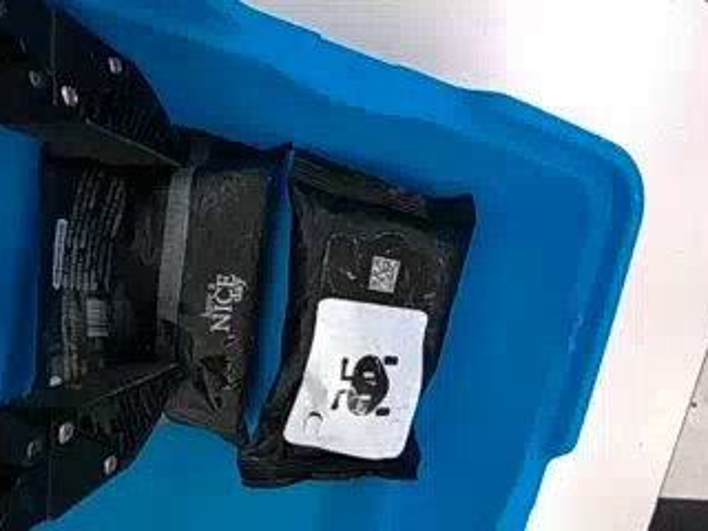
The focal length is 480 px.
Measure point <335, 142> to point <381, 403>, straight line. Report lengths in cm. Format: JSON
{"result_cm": 10.6}
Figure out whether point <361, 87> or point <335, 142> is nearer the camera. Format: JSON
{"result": "point <361, 87>"}
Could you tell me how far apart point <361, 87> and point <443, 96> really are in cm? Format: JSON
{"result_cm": 2.7}
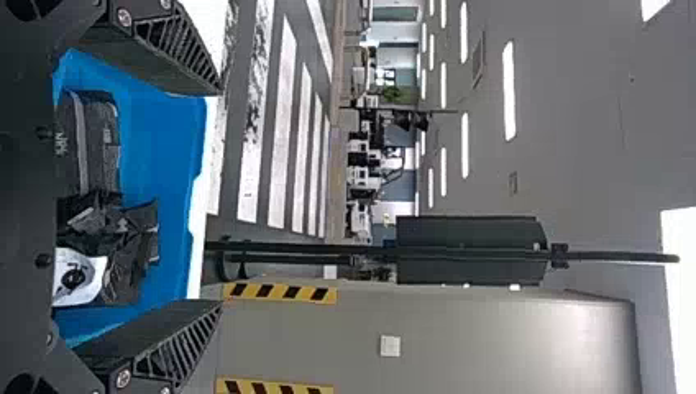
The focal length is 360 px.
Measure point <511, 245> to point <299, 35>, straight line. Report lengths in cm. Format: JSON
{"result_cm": 378.6}
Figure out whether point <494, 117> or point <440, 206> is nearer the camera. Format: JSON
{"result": "point <494, 117>"}
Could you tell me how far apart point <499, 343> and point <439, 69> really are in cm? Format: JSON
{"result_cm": 658.2}
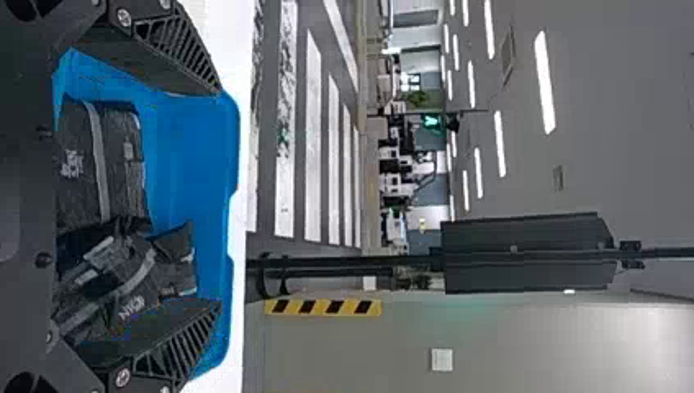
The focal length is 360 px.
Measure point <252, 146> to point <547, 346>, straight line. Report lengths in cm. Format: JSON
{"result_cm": 220.8}
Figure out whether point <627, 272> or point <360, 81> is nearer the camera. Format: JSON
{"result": "point <627, 272>"}
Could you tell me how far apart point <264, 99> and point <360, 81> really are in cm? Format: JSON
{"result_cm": 483.1}
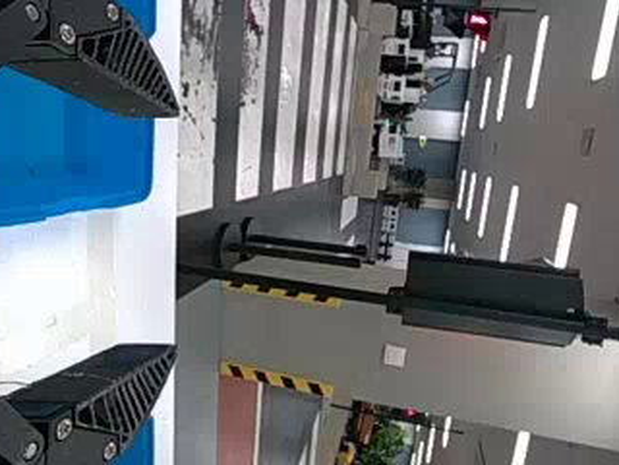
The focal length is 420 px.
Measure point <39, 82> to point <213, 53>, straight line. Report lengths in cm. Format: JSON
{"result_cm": 200.6}
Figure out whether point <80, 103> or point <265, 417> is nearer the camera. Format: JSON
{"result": "point <80, 103>"}
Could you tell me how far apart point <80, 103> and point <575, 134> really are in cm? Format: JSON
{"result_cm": 481.0}
